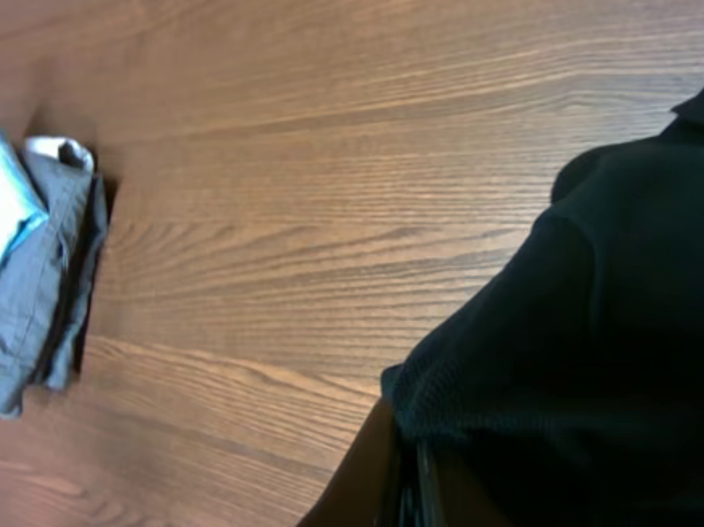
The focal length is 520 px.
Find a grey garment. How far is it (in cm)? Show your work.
Location: (37, 290)
Edge pixels: (4, 417), (72, 168)
Size in pixels = sqrt((72 - 4)^2 + (417 - 168)^2) = 258 px
True size: about 25.6 cm
Distance = focal length * true size / size in pixels = 520 * 25.6 / 258 = 51.6 cm
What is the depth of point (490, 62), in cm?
37.2
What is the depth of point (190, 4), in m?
0.527
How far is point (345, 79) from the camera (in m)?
0.430
